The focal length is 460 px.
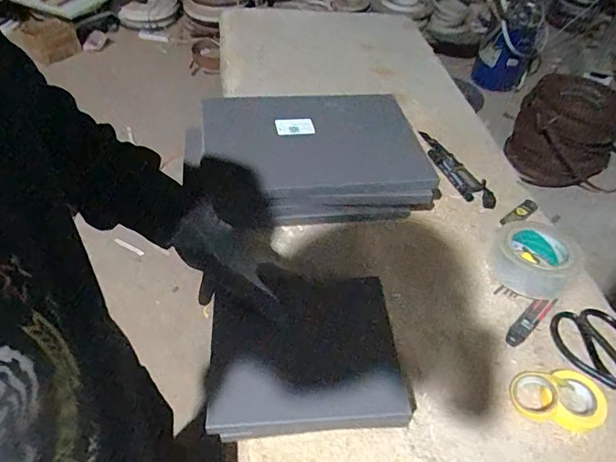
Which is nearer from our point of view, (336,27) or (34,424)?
(34,424)

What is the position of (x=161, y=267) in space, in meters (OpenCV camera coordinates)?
(-0.558, 0.140, 1.757)

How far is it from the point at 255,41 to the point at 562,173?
1.593m

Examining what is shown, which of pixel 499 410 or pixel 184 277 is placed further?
pixel 184 277

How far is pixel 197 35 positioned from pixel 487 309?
245.9 centimetres

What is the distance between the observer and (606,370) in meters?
0.555

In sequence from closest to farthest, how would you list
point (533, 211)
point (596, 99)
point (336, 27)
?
point (533, 211)
point (336, 27)
point (596, 99)

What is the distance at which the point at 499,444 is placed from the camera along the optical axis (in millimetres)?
496

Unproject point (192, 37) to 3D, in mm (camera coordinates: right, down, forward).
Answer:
(-648, -1089, 2594)

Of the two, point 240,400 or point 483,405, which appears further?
point 483,405

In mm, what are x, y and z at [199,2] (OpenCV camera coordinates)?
(-603, -1269, 2560)

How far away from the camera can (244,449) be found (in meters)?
0.476

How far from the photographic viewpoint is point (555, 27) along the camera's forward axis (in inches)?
92.41

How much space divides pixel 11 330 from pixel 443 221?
1.978 feet

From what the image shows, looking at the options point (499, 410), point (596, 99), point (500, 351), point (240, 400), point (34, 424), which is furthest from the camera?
point (596, 99)

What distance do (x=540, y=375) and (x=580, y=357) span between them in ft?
0.259

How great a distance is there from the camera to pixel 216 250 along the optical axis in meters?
0.481

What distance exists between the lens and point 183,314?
1680 millimetres

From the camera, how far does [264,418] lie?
442 mm

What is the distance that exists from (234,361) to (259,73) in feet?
2.568

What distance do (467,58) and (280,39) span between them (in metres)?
1.897

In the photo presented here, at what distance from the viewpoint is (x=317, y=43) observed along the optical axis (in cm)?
101.3

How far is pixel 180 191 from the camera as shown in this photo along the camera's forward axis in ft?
1.590
